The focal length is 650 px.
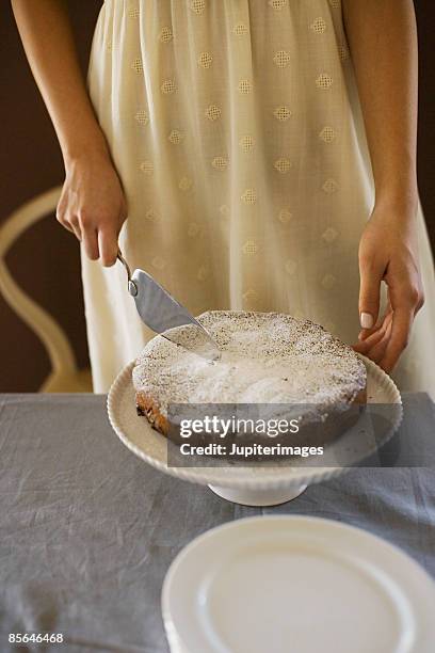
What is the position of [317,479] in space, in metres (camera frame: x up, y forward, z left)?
(-0.13, 0.56, -0.09)

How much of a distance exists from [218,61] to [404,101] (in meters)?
0.26

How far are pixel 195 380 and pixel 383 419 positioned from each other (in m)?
0.19

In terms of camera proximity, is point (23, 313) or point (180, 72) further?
point (23, 313)

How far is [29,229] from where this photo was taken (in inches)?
63.3

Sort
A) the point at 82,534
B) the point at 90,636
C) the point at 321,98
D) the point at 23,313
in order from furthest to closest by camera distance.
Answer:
the point at 23,313, the point at 321,98, the point at 82,534, the point at 90,636

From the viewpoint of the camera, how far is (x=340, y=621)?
0.44m

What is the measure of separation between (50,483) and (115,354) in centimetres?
53

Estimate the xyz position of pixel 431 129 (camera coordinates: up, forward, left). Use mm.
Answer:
(411, 1356, -446)

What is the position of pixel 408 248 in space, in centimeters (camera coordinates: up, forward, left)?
(10, 80, -23)

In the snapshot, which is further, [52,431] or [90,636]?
[52,431]

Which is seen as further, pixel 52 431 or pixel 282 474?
pixel 52 431

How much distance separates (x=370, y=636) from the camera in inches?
16.7

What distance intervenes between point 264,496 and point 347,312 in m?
0.46

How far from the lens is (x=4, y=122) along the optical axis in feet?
4.92

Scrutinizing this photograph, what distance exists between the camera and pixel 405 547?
0.59 m

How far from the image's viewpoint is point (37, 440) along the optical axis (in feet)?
2.48

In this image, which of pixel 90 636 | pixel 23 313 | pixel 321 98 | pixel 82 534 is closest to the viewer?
pixel 90 636

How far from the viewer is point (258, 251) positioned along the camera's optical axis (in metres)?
0.96

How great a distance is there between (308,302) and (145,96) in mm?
393

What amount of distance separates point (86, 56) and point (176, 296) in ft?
2.40

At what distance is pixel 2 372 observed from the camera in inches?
69.4

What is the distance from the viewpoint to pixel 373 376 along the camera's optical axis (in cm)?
73
